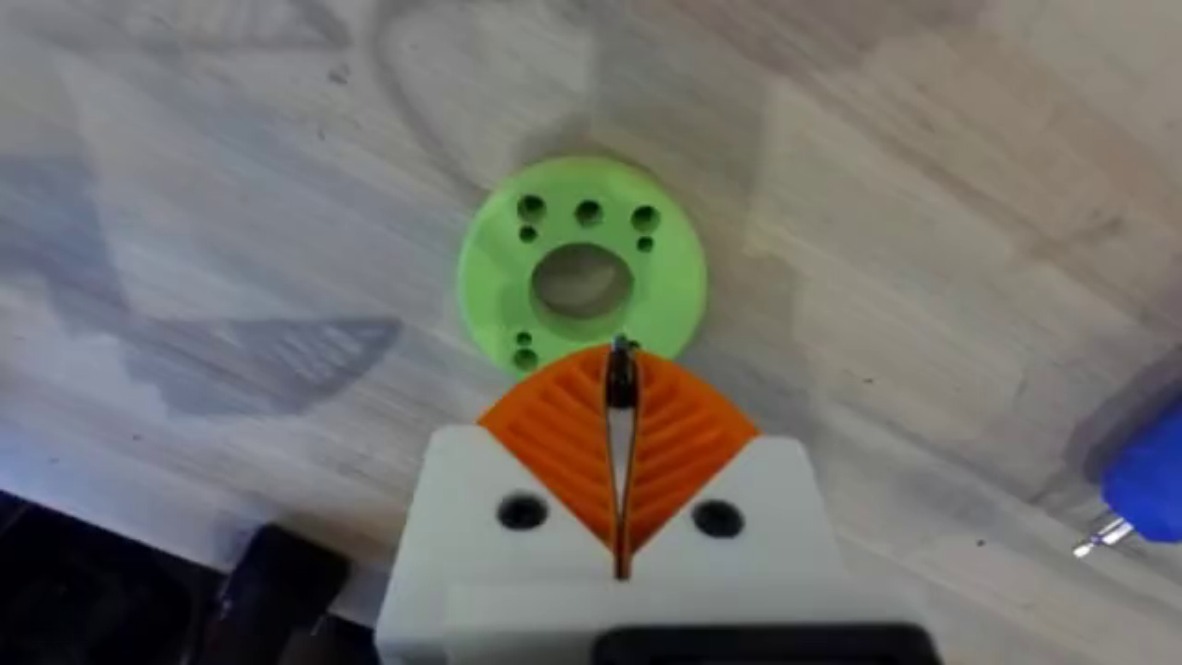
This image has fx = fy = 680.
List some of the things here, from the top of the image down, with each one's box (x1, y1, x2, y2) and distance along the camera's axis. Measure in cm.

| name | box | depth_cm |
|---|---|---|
| green round disc | [458, 157, 707, 375] | 22.9 |
| black plastic part | [497, 493, 549, 530] | 11.8 |
| black plastic part | [691, 499, 744, 539] | 11.0 |
| black plastic part | [196, 526, 349, 665] | 30.1 |

